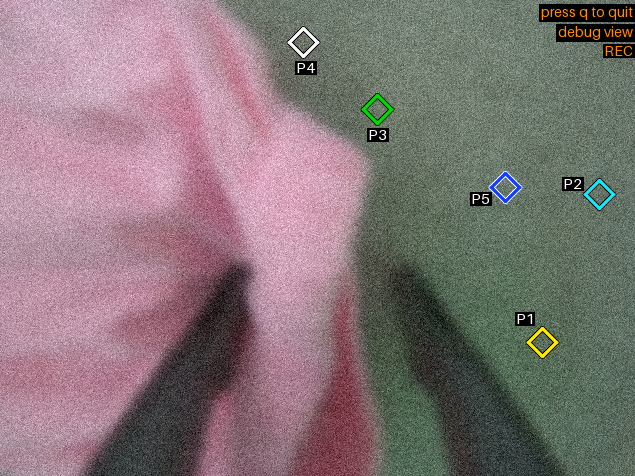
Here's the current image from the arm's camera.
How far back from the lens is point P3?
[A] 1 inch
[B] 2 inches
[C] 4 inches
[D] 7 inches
[C] 4 inches

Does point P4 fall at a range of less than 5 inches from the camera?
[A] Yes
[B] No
[A] Yes

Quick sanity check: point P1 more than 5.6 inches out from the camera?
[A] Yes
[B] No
[B] No

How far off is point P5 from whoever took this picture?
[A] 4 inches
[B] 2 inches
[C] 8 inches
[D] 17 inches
[A] 4 inches

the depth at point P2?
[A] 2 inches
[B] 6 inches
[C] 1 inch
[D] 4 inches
[D] 4 inches

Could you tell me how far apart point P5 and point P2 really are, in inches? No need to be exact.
1 inch

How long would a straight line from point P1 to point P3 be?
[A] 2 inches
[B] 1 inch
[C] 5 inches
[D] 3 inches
[D] 3 inches

